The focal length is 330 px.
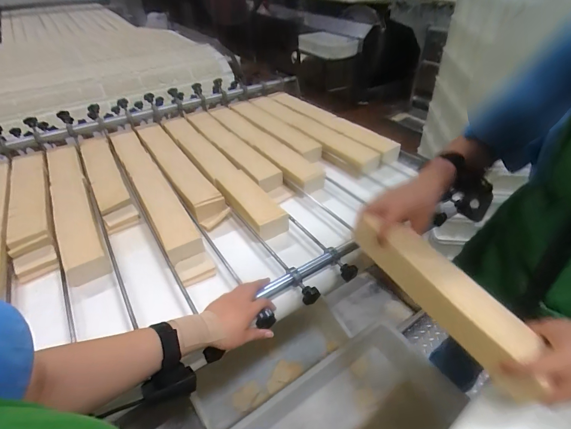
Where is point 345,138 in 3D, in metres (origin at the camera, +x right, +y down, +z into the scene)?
(0.187, -0.237, 1.027)

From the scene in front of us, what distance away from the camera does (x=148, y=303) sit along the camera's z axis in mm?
700

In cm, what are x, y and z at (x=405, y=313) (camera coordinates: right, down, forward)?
(58.1, 47.8, 158.4)

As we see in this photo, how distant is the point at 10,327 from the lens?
311 mm

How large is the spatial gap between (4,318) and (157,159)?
0.72 m

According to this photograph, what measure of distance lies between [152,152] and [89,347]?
27.51 inches

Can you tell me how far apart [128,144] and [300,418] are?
38.68 inches

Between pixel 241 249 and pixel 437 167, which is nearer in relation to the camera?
pixel 437 167

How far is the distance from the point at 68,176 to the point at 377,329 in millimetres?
1022

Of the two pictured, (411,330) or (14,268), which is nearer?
(14,268)

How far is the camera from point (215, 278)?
687 millimetres

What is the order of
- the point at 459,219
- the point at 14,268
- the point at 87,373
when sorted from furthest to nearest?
the point at 459,219 → the point at 14,268 → the point at 87,373

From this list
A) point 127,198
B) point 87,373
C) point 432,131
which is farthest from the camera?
point 432,131

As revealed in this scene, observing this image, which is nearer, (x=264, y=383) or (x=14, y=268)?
(x=14, y=268)

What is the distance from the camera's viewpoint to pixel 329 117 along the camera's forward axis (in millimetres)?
1093

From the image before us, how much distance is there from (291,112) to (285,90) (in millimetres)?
190

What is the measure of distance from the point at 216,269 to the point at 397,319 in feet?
3.91

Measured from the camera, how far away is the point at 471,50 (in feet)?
4.17

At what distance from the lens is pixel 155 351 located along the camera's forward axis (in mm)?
440

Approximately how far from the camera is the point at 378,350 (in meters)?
1.05

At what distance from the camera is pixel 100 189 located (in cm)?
86.0

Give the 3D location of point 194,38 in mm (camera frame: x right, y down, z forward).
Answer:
(-567, -1101, 2050)

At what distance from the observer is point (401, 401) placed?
0.98 meters
